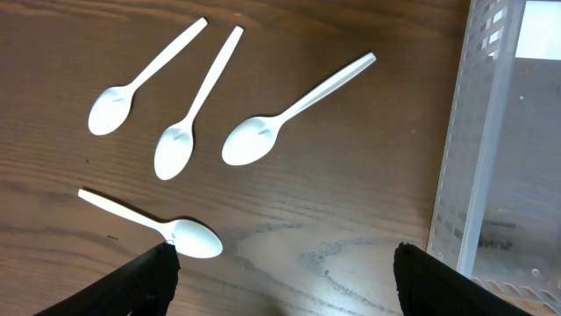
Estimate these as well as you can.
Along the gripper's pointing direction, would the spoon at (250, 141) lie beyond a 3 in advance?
Yes
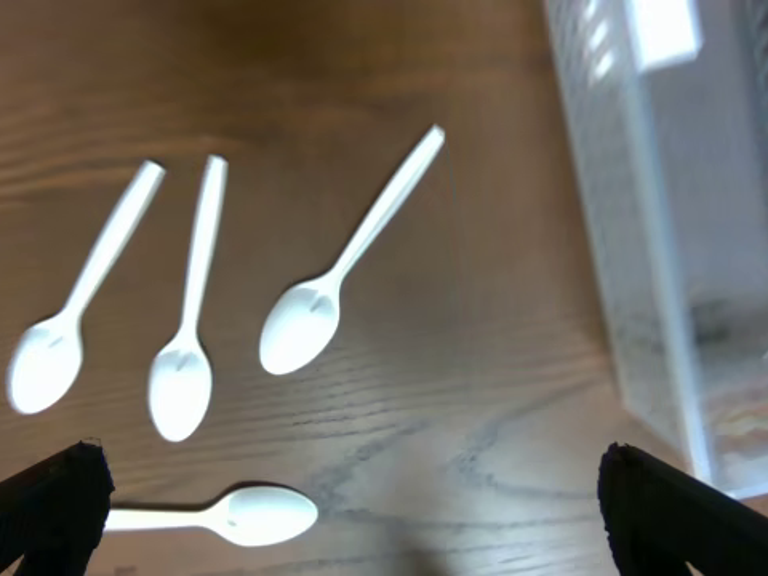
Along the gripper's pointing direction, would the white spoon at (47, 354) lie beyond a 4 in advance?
Yes
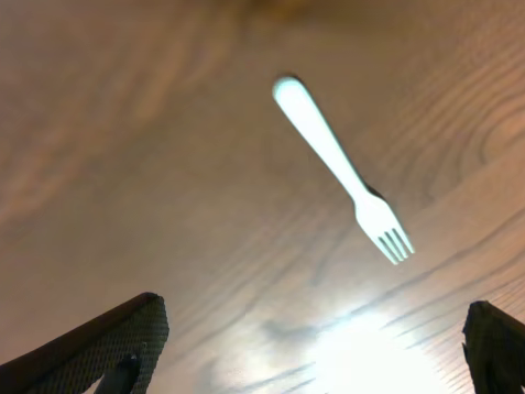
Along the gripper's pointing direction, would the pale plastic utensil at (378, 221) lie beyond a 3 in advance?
Yes
